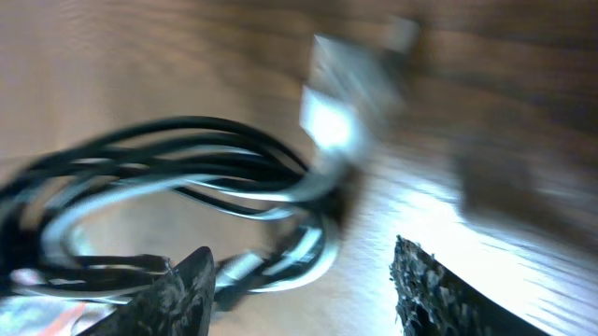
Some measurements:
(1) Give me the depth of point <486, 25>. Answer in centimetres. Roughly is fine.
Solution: 9cm
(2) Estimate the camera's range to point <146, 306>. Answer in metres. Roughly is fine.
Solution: 0.06m
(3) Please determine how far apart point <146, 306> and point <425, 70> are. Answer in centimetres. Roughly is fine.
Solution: 11cm
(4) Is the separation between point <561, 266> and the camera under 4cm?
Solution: no
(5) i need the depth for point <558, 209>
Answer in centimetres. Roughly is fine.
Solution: 9cm
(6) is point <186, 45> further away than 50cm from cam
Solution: no
